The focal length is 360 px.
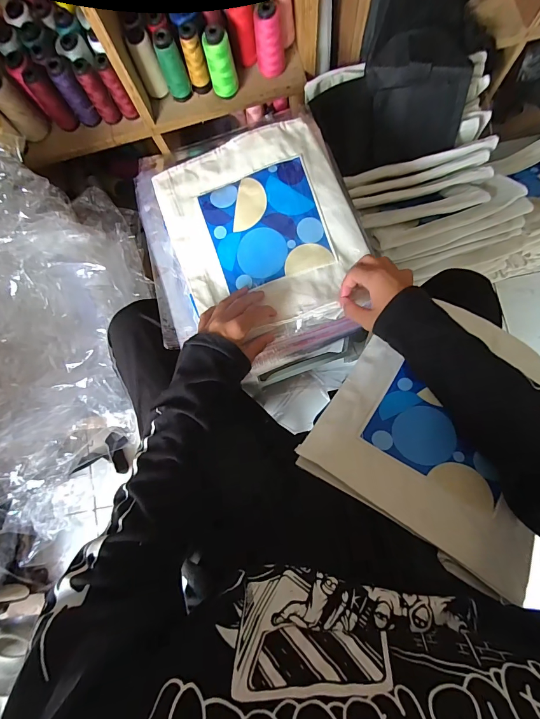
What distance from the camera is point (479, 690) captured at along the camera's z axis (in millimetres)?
200

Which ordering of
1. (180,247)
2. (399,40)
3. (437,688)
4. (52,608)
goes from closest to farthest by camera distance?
1. (437,688)
2. (52,608)
3. (180,247)
4. (399,40)

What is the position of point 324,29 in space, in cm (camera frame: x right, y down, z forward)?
(10.4, -62.5, 67.0)

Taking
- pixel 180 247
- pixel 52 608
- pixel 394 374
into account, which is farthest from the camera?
pixel 180 247

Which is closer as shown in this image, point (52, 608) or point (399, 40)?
point (52, 608)

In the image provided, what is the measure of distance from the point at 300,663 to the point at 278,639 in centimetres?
2.9

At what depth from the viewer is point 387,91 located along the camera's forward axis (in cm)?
62.1

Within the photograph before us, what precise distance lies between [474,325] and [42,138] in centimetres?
89.2

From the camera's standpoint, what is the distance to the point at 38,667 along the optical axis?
0.827 ft

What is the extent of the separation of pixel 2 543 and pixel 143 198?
2.998ft

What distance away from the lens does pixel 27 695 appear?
23.9 centimetres

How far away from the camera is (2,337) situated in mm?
643

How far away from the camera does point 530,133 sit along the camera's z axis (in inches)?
39.68

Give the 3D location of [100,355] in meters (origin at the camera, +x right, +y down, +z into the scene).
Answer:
(-0.291, -0.007, 0.612)

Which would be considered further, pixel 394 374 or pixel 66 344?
pixel 66 344

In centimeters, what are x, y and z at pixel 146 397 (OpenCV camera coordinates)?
(-16.2, 5.0, 46.6)

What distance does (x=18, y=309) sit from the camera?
66.4 cm

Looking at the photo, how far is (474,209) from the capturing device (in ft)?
2.228

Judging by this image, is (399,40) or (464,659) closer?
(464,659)

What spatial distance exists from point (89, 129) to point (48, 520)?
89.1cm

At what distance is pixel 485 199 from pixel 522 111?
1.893 feet

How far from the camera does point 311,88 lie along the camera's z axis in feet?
2.278

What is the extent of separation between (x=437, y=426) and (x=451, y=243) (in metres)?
0.460
